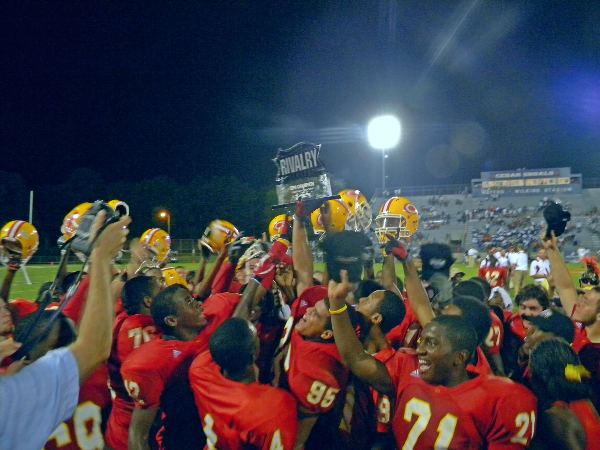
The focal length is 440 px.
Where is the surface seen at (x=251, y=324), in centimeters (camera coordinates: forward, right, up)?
(279, -31, -63)

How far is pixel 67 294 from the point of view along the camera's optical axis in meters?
2.22

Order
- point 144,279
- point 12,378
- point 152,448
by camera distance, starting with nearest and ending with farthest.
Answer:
point 12,378 < point 152,448 < point 144,279

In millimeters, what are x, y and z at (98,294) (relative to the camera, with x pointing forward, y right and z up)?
(1863, -847, -293)

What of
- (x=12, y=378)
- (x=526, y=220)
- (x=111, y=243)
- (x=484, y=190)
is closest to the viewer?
(x=12, y=378)

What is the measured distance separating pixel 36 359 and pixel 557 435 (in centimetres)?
280

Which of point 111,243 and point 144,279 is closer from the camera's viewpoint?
point 111,243

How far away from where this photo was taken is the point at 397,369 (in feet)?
8.60

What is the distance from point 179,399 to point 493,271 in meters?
6.94

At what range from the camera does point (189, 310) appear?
3.24m

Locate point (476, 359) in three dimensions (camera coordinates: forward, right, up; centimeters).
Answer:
(294, 117, -89)

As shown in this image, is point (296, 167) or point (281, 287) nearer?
point (296, 167)

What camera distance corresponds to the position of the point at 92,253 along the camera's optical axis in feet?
6.40

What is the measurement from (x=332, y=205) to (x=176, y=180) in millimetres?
66023

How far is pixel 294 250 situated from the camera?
402cm

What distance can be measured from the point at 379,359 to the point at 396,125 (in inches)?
1329

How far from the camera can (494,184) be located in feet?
163

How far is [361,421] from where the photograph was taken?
304cm

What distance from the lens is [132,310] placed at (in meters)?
3.94

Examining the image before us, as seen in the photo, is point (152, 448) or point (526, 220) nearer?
point (152, 448)

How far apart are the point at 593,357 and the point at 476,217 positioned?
46.1 meters

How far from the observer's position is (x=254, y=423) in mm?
2445

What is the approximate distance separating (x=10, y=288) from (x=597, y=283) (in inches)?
301
